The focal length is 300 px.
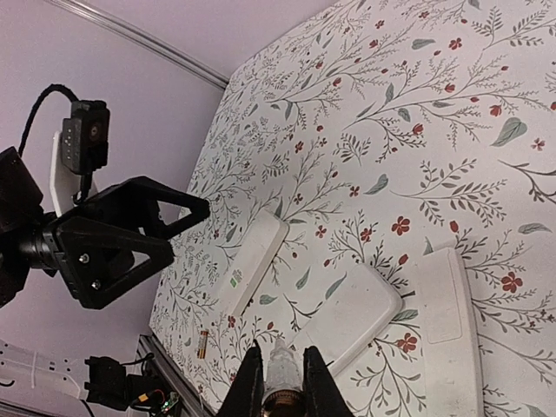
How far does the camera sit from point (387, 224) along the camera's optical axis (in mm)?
246

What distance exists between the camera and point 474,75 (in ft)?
0.698

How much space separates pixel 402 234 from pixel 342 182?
3.77 inches

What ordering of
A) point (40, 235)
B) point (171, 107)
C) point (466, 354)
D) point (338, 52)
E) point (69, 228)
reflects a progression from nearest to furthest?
1. point (466, 354)
2. point (69, 228)
3. point (40, 235)
4. point (338, 52)
5. point (171, 107)

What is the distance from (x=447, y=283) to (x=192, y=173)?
0.700 meters

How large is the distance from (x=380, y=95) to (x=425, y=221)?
0.160 m

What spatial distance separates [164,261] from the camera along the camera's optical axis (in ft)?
0.581

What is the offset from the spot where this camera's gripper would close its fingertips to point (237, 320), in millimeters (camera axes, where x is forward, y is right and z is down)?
(271, -56, 95)

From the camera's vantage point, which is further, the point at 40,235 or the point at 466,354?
the point at 40,235

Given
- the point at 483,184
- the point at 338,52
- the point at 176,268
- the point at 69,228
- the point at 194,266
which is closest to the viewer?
the point at 69,228

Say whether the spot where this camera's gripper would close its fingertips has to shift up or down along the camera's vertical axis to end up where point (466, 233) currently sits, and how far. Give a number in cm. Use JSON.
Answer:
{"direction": "up", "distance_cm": 3.3}

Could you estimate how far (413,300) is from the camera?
202 mm

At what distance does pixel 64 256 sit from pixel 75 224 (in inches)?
1.00

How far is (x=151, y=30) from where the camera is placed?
64.0 cm

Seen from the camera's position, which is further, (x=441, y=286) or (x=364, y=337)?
(x=364, y=337)

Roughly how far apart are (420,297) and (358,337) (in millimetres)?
60

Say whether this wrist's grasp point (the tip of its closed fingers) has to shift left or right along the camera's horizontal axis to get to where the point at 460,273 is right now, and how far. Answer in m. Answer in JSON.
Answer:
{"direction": "right", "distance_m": 0.116}

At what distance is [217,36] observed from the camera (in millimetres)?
641

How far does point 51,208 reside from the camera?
0.531m

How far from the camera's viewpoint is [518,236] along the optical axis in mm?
154

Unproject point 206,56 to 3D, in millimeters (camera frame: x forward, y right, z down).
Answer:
(723, -200, -409)

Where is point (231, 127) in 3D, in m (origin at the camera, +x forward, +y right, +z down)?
(0.612, -0.102, -0.170)

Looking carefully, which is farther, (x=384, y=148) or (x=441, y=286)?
(x=384, y=148)

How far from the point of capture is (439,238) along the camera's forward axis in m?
0.204

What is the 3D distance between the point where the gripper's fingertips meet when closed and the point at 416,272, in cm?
13.4

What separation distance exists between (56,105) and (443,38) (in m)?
0.762

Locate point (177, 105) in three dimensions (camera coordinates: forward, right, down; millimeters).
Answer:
(741, -276, -275)
